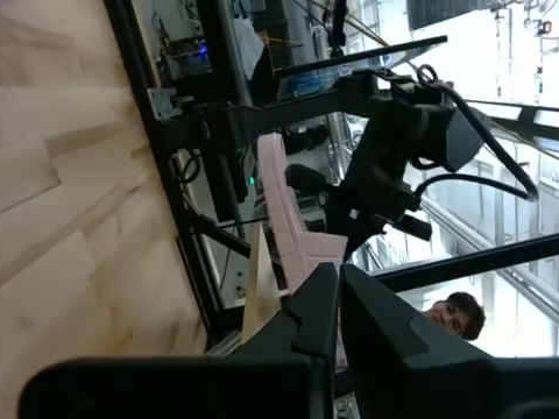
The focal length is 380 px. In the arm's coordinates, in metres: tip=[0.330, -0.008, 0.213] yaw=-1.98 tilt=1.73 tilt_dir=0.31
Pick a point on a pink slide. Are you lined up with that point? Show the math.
Pink slide: pixel (306, 249)
Going straight down, the gripper lands: left of the picture
Gap right in the picture ≈ -0.090 m, after correcting for the viewing angle (in raw pixels, the point is right of the landing spot)
Gap up in the picture ≈ 0.271 m
Picture right, in the arm's axes = (cos(yaw), sin(yaw)) = (cos(-1.98), sin(-1.98)) = (-0.398, -0.917)
Picture up, in the arm's axes = (-sin(yaw), cos(yaw)) = (0.917, -0.398)
Move = gap right · picture right + gap up · picture up = -0.090 · (-0.398, -0.917) + 0.271 · (0.917, -0.398) = (0.284, -0.025) m
New position = tip + move = (0.330, -0.008) + (0.284, -0.025) = (0.614, -0.033) m
Distance to move = √(0.284² + (-0.025)²) = 0.285 m
Lined up (within 0.02 m)? 0.285 ≥ 0.02, so no
